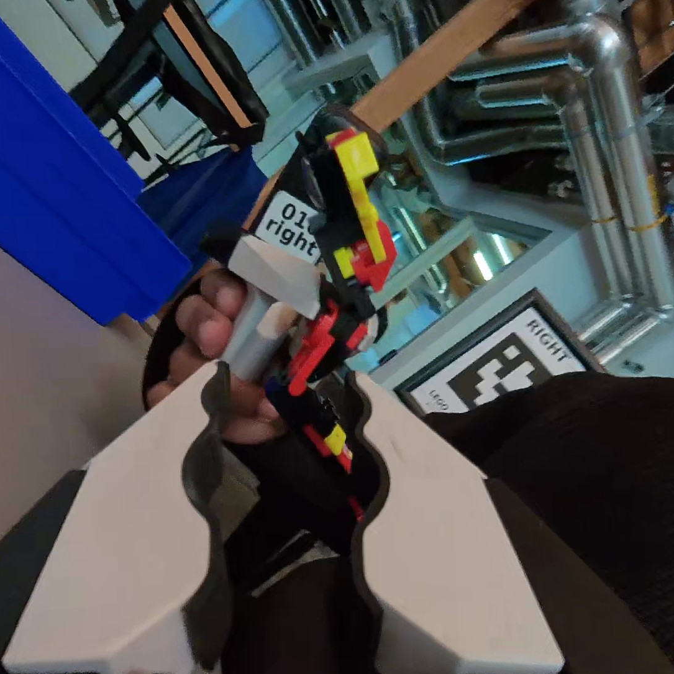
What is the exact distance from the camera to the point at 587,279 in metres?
3.38

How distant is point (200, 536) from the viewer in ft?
0.24

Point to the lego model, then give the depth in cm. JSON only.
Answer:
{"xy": [352, 226], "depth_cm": 14.6}

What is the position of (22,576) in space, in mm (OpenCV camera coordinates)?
(-47, 35, 65)

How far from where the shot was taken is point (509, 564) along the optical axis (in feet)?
0.24

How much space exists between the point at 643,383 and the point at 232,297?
0.940ft

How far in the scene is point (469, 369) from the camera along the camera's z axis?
0.93 metres

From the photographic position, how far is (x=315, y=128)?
0.28 meters

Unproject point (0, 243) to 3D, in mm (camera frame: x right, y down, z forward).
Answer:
(-260, -69, 380)

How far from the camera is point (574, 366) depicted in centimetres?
91.3

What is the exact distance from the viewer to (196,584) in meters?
0.07

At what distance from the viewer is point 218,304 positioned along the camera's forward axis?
221 millimetres
